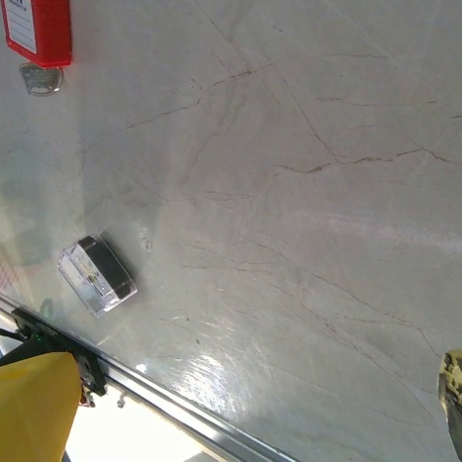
How should the TCP move, along its own three axes, to reach the white label seen at <20, 17>?
5.4 in left, 3.2 in up, 7.3 in forward.
